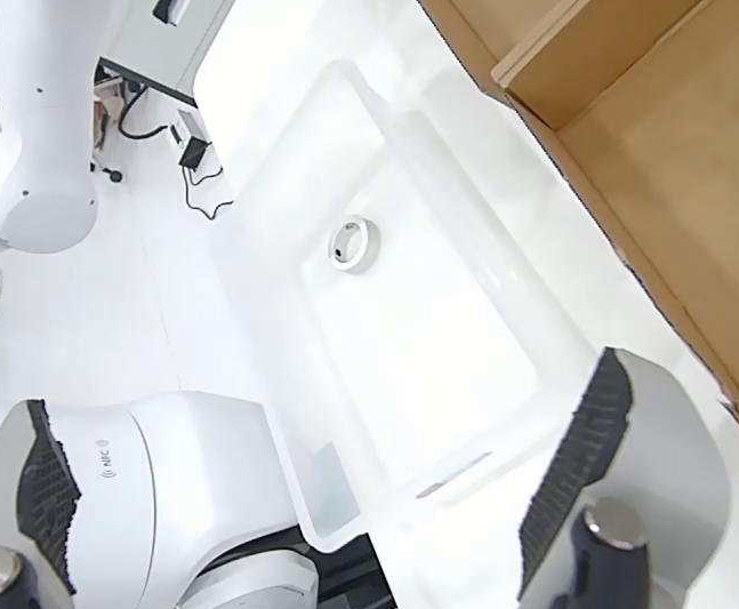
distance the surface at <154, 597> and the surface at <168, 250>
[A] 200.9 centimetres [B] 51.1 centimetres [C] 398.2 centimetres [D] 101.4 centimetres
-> A
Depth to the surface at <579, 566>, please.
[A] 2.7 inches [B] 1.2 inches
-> A
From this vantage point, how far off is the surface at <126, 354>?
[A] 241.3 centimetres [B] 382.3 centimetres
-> A
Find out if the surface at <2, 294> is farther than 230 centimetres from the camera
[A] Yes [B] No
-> A
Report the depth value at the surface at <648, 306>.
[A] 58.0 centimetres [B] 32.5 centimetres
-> B
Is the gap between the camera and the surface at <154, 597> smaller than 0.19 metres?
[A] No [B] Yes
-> A
